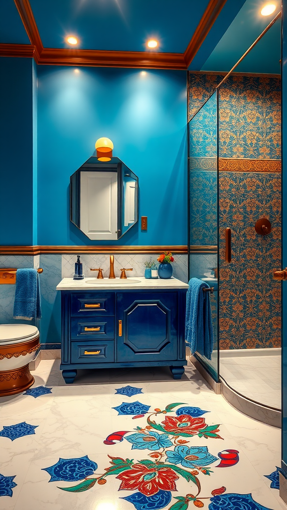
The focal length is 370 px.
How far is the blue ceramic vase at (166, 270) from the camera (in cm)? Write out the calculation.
Edges: (165, 263), (165, 279)
Actual size ≈ 13.8 cm
Apparent size = 279 - 263 = 16 px
Depth = focal length × actual size / apparent size = 370 × 13.8 / 16 = 319.1 cm
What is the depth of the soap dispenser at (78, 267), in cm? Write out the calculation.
Edges: (78, 255), (78, 280)
Actual size ≈ 21.7 cm
Apparent size = 280 - 255 = 25 px
Depth = focal length × actual size / apparent size = 370 × 21.7 / 25 = 321.2 cm
